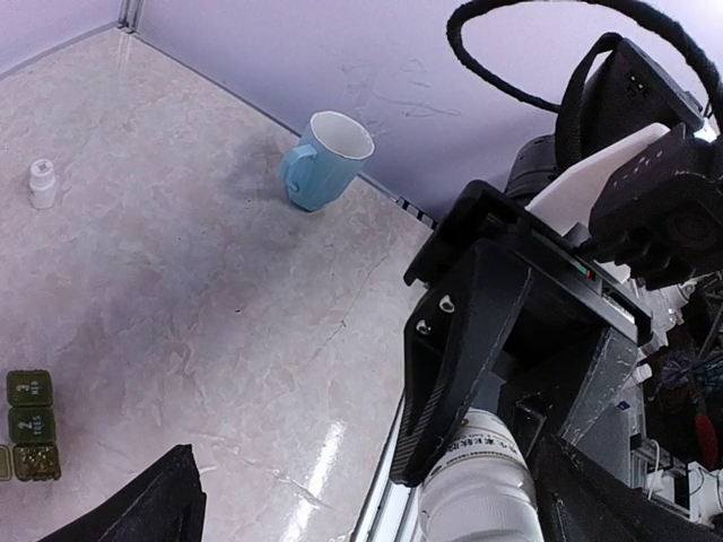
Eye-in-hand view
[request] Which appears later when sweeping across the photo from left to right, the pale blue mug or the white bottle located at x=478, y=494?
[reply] the white bottle
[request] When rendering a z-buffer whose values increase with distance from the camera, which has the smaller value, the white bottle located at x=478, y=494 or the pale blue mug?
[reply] the white bottle
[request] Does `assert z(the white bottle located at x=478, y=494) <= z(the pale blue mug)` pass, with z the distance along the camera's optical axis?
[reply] yes
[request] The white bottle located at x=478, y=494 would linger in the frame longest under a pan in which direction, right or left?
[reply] right
